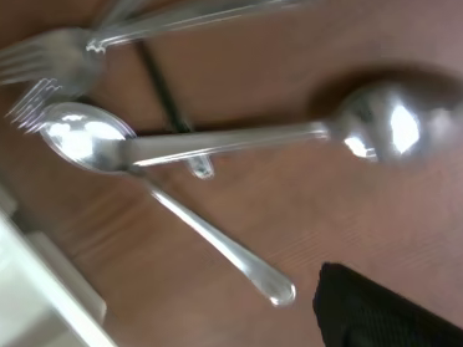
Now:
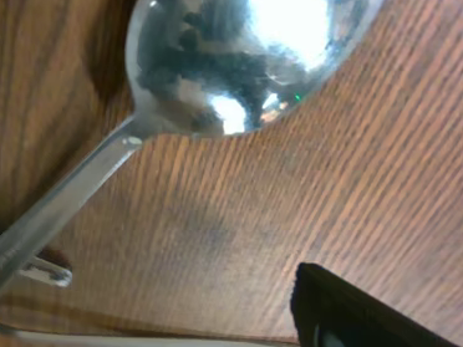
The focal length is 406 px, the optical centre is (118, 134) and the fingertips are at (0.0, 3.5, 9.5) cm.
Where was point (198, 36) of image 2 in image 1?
[374, 116]
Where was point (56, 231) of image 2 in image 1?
[226, 148]
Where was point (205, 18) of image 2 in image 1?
[379, 112]
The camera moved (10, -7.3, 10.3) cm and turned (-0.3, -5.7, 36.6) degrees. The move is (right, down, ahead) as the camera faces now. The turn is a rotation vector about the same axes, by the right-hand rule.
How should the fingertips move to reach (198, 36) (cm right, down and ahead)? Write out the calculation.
Same point in image 1: (374, 116)
Lens distortion: small
Corrected for the turn = (374, 116) rotated by (0.3, 5.7, -36.6) degrees = (364, -59)
Parallax in x = 364 - 198 = 166 px
Pixels from centre = 364 - 118 = 246 px
Depth = (focal length * move right - pixels from centre * move ahead) / parallax = (406 * 10 - 246 * 10.3) / 166 = (4060 - 2533.8) / 166 = 1526.2 / 166 = 9.2 cm
Right of the camera = (x - centre x) * depth / focal length = (198 - 118) * 9.2 / 406 = 1.8 cm
Down from the camera = (y - centre y) * depth / focal length = (36 - 134) * 9.2 / 406 = -2.2 cm
Offset = (right, down, depth) - fingertips = (1.8, -2.2, 9.2) - (0.0, 3.5, 9.5) = (1.8, -5.7, -0.3) cm
Would the fingertips close on that exact spot? no
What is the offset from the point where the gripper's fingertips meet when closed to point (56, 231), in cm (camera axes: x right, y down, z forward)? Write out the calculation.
Same point in image 1: (226, 148)
Lens distortion: small
Corrected for the turn = (226, 148) rotated by (0.3, 5.7, -36.6) degrees = (254, 64)
Parallax in x = 254 - 56 = 198 px
Pixels from centre = 254 - 118 = 136 px
Depth = (focal length * move right - pixels from centre * move ahead) / parallax = (406 * 10 - 136 * 10.3) / 198 = (4060 - 1400.8) / 198 = 2659.2 / 198 = 13.4 cm
Right of the camera = (x - centre x) * depth / focal length = (56 - 118) * 13.4 / 406 = -2.0 cm
Down from the camera = (y - centre y) * depth / focal length = (231 - 134) * 13.4 / 406 = 3.2 cm
Offset = (right, down, depth) - fingertips = (-2.0, 3.2, 13.4) - (0.0, 3.5, 9.5) = (-2.0, -0.3, 3.9) cm
Would the fingertips close on that exact spot? no
